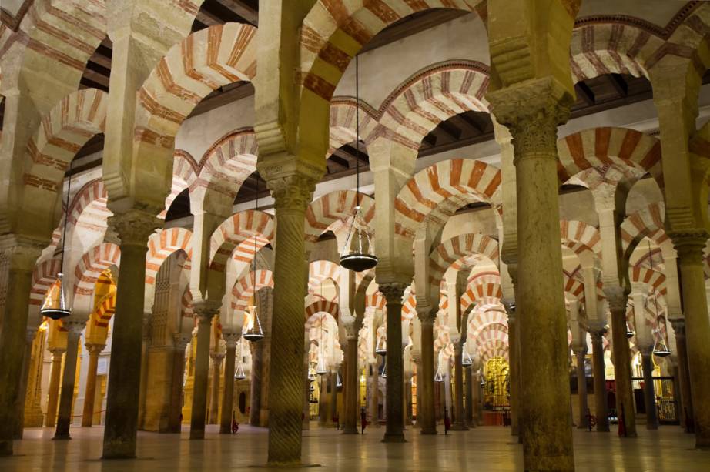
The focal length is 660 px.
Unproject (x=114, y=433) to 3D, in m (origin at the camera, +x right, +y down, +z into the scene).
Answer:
(-1.98, 1.63, 5.44)

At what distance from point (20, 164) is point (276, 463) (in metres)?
4.42

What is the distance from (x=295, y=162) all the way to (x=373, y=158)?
10.4 ft

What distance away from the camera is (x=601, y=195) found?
9383mm

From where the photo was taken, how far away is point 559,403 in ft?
11.1

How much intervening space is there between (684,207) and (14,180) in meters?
6.64

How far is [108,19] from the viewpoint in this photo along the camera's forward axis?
6.08 m

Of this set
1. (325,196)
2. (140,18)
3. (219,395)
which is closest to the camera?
(140,18)

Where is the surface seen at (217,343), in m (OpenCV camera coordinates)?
(-3.69, 2.89, 17.77)

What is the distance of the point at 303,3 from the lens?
17.9 ft

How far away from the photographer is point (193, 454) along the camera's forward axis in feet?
19.5

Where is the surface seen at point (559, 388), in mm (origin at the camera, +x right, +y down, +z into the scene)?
(1057, 788, 3424)

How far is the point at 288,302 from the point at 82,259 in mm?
7611

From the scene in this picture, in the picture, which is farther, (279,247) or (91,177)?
(91,177)

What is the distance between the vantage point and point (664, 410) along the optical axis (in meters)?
17.9

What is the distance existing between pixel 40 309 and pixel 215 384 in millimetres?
5844

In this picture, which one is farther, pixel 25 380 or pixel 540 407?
pixel 25 380

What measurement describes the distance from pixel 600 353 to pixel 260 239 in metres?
6.02

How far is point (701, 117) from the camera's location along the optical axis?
8945 mm

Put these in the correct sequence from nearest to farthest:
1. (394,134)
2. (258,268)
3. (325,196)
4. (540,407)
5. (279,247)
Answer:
1. (540,407)
2. (279,247)
3. (394,134)
4. (325,196)
5. (258,268)

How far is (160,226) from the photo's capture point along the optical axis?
6004 mm

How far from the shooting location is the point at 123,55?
234 inches

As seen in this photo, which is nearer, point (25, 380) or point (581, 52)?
point (581, 52)
